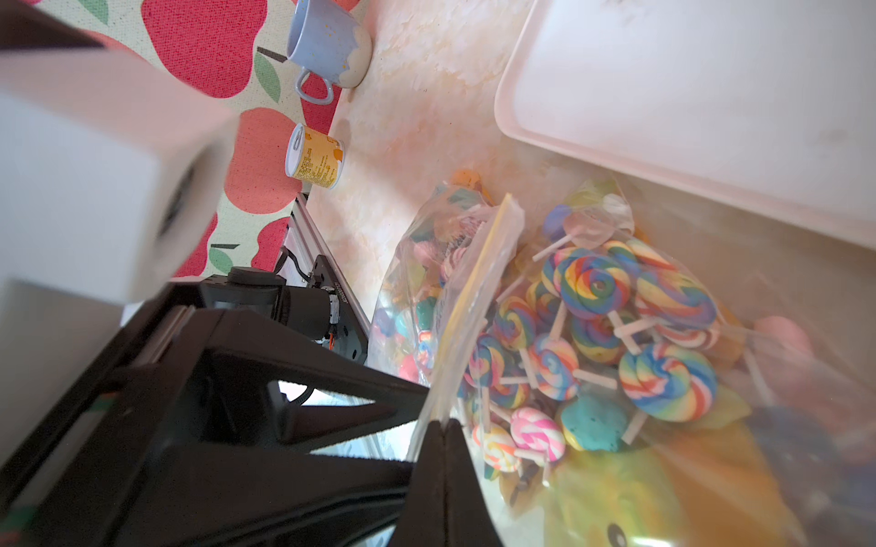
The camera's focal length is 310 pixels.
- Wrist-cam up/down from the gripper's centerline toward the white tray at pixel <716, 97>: up
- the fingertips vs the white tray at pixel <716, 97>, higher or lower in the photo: lower
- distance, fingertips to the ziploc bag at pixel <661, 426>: 3.1in
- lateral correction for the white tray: right
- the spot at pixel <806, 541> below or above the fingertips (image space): below
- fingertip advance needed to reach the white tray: 3.8in
